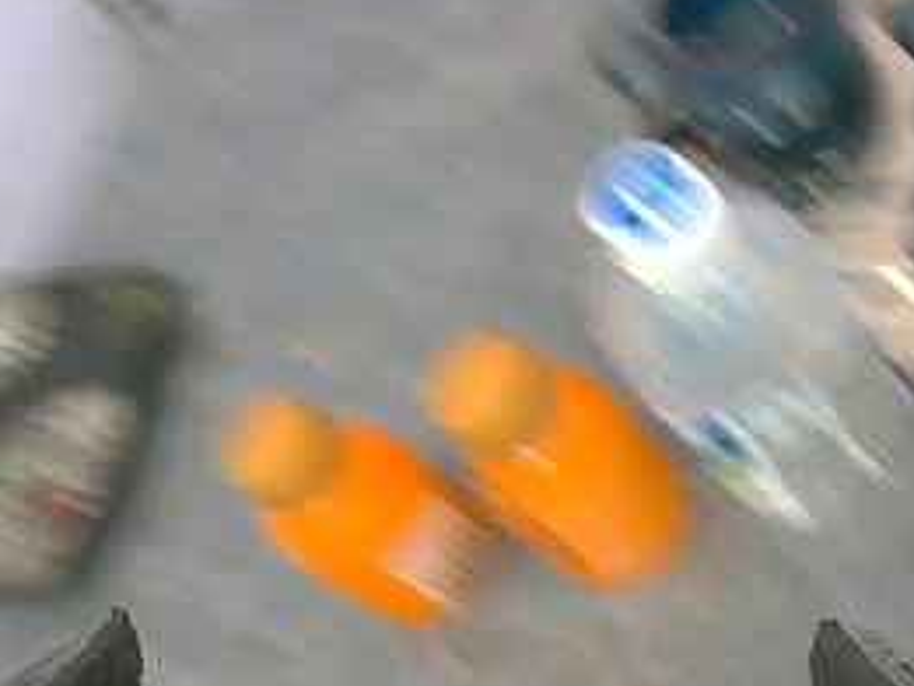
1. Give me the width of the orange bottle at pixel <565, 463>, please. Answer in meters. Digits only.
0.061
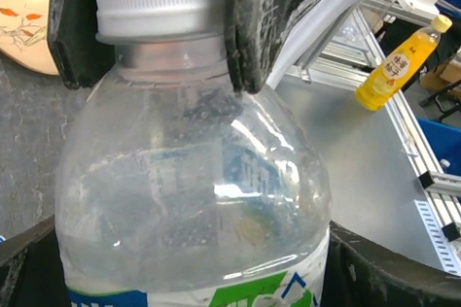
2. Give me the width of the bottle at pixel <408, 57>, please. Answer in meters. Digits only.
0.061
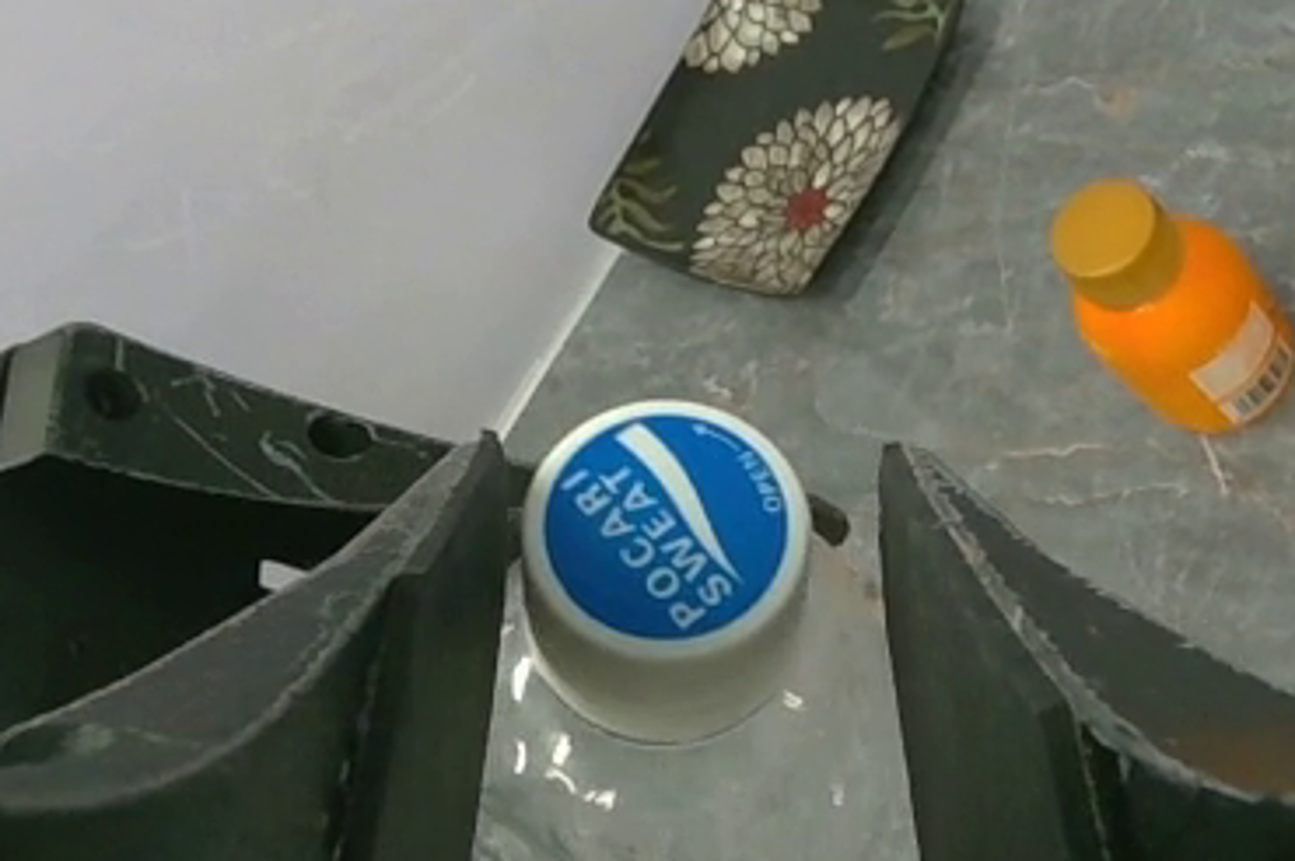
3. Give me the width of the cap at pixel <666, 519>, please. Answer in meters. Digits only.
0.028
